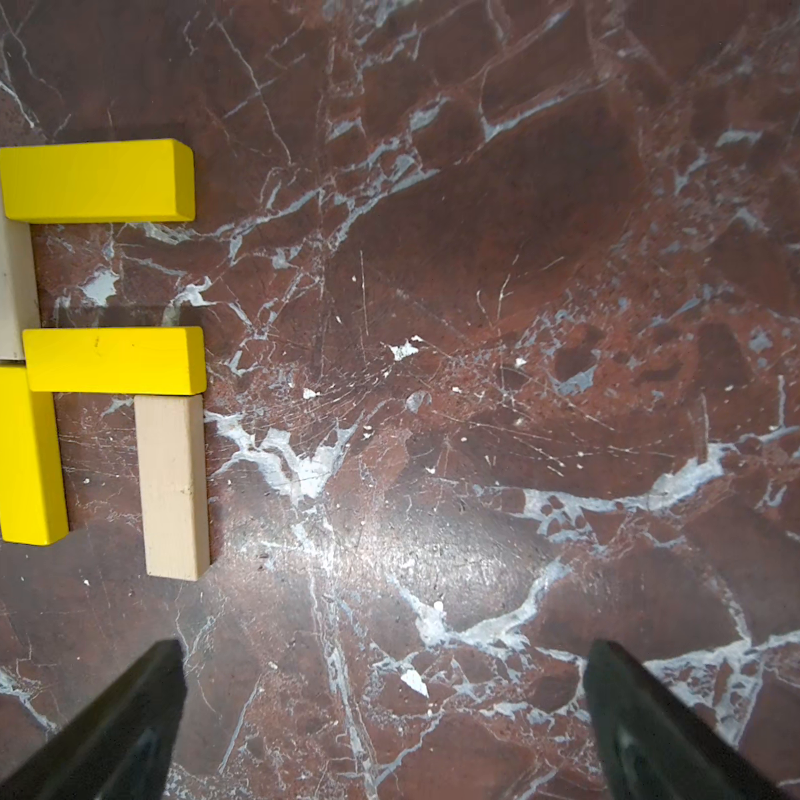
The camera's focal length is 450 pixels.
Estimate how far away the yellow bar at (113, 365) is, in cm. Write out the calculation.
Real span ≈ 3.0 cm
Opposite edges: (113, 328), (114, 393)
Span in pixels = √((114 − 113)² + (393 − 328)²) = 65 px
Distance from the camera = focal length × real span / span in pixels = 450 × 3.0 / 65 = 20.8 cm
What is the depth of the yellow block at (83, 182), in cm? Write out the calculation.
Real span ≈ 9.4 cm
Opposite edges: (1, 185), (193, 179)
Span in pixels = √((193 − 1)² + (185 − 179)²) = 192 px
Distance from the camera = focal length × real span / span in pixels = 450 × 9.4 / 192 = 22.0 cm
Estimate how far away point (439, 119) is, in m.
0.19
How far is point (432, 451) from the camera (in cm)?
21.3
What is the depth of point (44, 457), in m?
0.24
